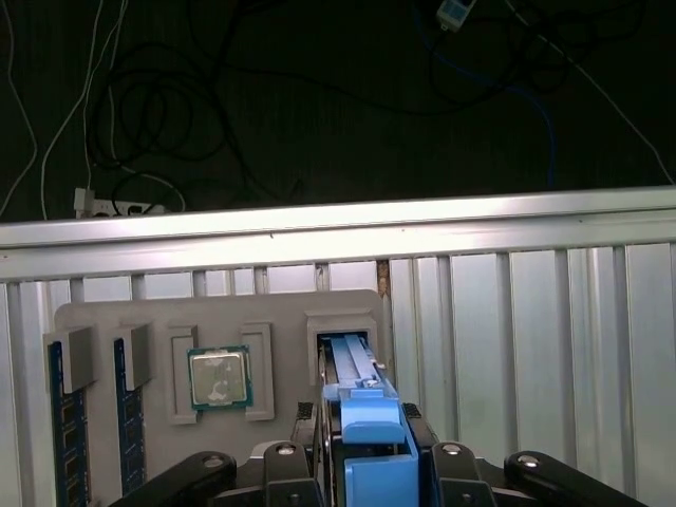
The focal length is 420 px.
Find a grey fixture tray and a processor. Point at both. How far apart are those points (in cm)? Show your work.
Grey fixture tray: at (149, 318), depth ≈ 26.0 cm
Processor: at (220, 376), depth ≈ 25.0 cm
Offset across the image ≈ 5.8 cm
Depth offset = 26.0 - 25.0 = 1.0 cm
Straight-line distance = √(offset across the image² + depth offset²) = √(5.8² + 1.0²) = 5.9 cm
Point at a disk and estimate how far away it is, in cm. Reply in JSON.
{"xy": [370, 417], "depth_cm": 11.7}
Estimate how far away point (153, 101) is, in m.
1.088
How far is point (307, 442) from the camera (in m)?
0.114
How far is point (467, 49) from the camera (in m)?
1.102
